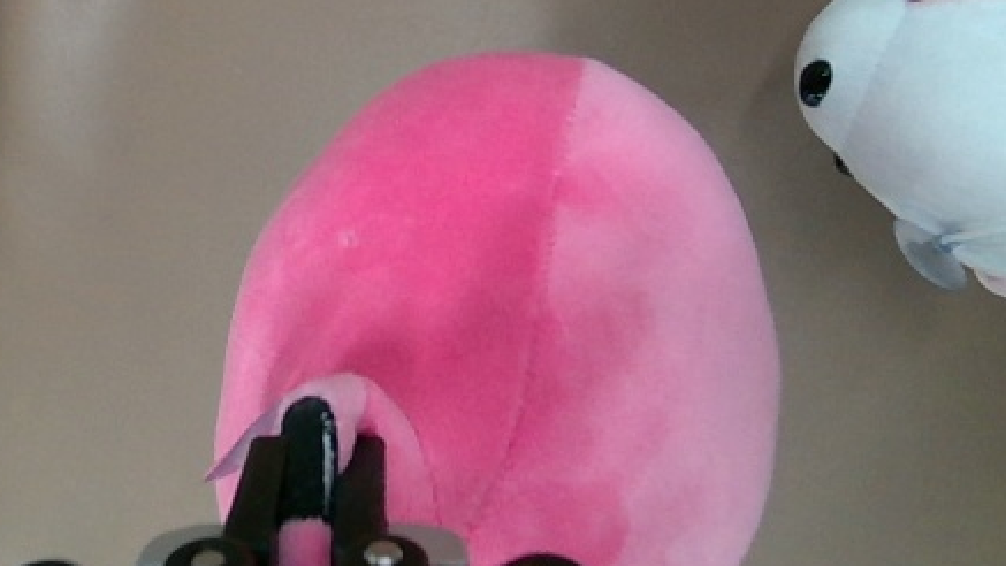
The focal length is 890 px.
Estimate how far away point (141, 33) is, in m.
0.531
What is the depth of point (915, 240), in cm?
26.9
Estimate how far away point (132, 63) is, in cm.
54.4
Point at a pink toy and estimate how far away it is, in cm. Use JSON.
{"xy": [505, 272], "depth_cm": 16.1}
